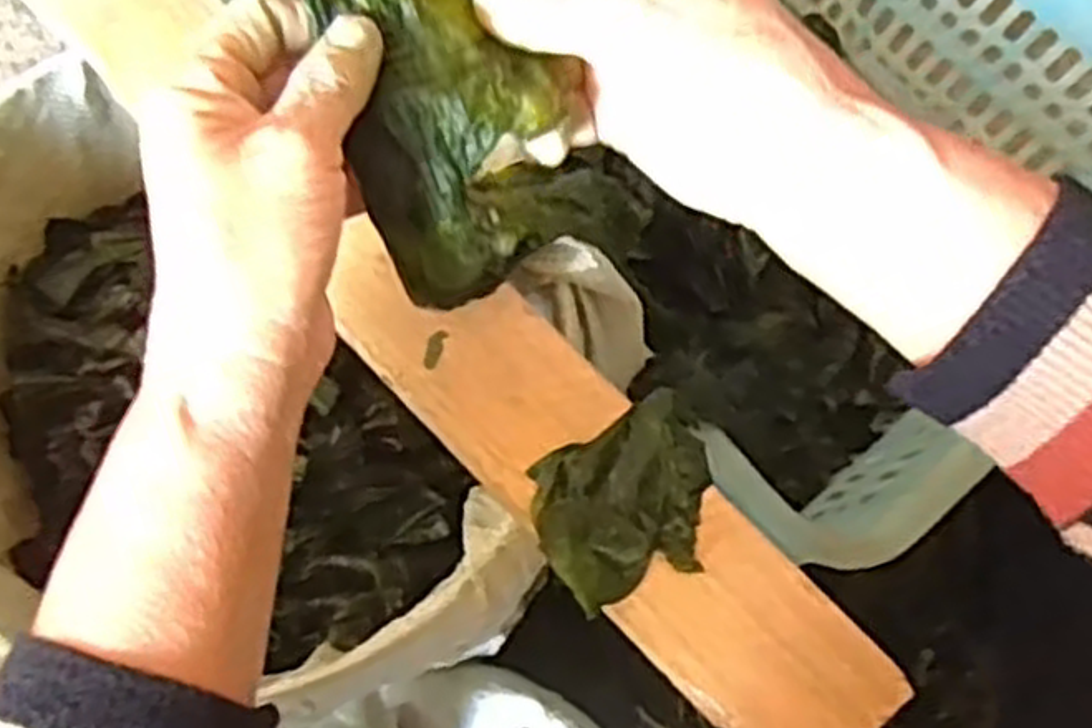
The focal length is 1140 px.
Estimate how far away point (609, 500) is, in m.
0.383
